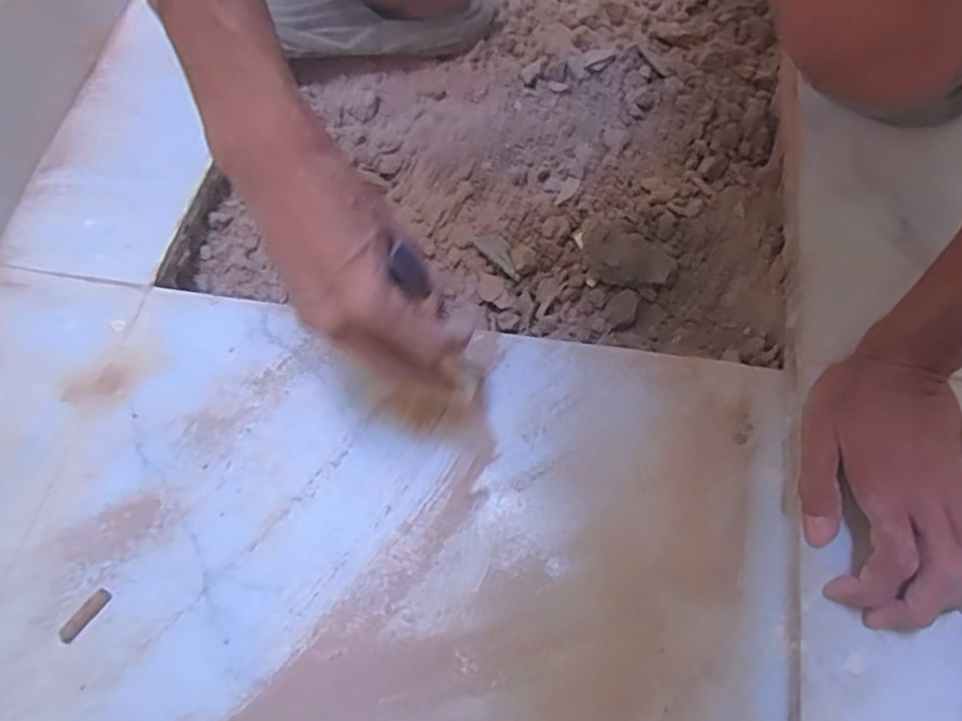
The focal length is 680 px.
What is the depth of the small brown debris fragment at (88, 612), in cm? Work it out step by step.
Edges: (107, 590), (60, 640)
Actual size ≈ 4.3 cm
Size in pixels = √((107 - 60)² + (640 - 590)²) = 69 px
Distance = focal length · actual size / size in pixels = 680 · 4.3 / 69 = 42.4 cm
